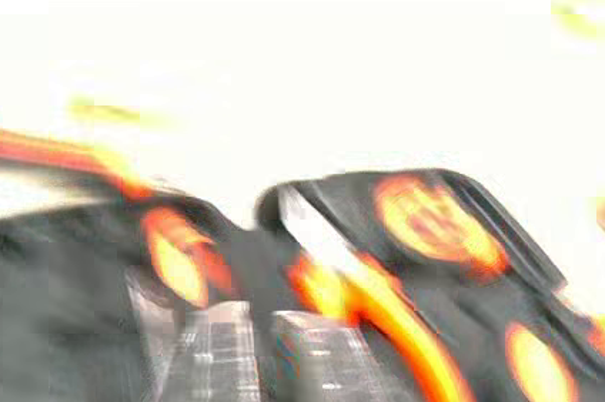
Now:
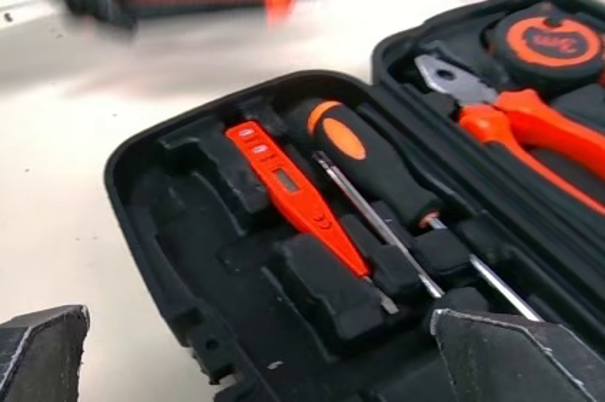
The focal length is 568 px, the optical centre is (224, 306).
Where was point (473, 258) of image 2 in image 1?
out of view
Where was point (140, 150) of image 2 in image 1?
out of view
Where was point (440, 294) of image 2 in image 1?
out of view
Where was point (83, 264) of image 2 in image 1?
out of view
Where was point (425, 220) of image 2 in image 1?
hidden
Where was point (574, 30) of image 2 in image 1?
[453, 217]
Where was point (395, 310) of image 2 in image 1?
out of view
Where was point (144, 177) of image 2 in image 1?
out of view
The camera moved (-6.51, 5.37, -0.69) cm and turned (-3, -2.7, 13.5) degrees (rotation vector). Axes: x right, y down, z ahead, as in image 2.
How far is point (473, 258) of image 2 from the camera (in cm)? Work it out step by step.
In image 1: out of view, so can't triangulate
Depth ≈ 22.4 cm
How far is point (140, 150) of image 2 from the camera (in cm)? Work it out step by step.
In image 1: out of view, so can't triangulate
Depth ≈ 26.7 cm
